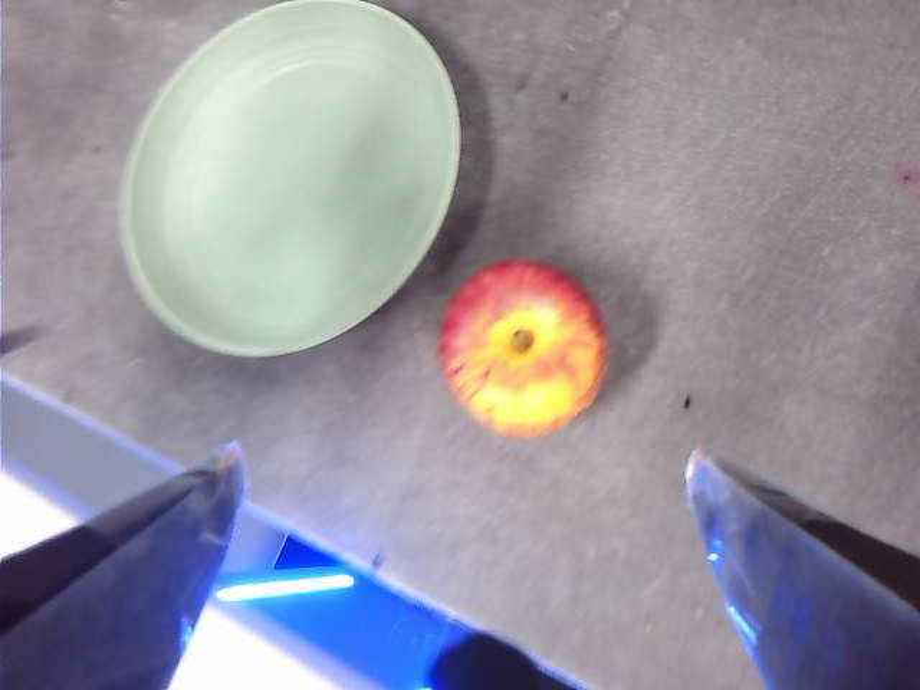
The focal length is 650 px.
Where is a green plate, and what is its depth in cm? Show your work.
Position in the image: (292, 173)
Opposite edges: (155, 311), (424, 42)
Size in the image = sqrt((424 - 155)**2 + (311 - 42)**2) = 380 px
Actual size ~ 20.3 cm
Distance from the camera = focal length * actual size / size in the image = 650 * 20.3 / 380 = 34.7 cm
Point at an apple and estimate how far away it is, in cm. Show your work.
Position in the image: (525, 348)
Opposite edges: (469, 280), (577, 412)
Size in the image = sqrt((577 - 469)**2 + (412 - 280)**2) = 171 px
Actual size ~ 6.8 cm
Distance from the camera = focal length * actual size / size in the image = 650 * 6.8 / 171 = 25.8 cm
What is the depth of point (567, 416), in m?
0.255
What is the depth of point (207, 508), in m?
0.098
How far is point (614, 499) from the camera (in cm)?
29.0
